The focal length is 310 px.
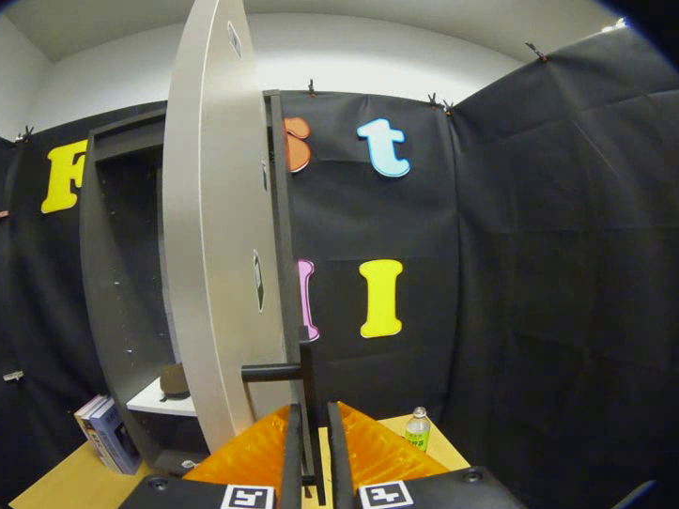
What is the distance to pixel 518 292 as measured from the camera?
93.4 cm

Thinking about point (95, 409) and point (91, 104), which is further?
point (91, 104)

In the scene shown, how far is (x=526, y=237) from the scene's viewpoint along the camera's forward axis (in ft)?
2.95

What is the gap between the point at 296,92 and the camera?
3.440ft

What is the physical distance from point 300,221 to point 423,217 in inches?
18.14

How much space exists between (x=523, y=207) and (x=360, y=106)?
2.456 feet

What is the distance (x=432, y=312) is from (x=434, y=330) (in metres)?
0.08

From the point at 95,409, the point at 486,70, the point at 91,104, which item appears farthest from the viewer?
the point at 486,70

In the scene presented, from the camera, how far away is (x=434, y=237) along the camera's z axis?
3.758 ft

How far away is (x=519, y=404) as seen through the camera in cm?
85.8

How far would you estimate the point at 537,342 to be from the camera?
0.84 metres

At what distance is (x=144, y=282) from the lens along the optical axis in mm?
581

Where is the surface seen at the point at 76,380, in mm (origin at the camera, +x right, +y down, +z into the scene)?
(-939, 509, 711)

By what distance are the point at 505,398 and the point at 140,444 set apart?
1181mm

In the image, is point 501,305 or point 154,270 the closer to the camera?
point 154,270

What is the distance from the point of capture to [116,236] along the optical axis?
0.49 meters

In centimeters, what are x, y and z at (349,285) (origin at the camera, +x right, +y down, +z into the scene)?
(3.7, 12.2, 107.3)
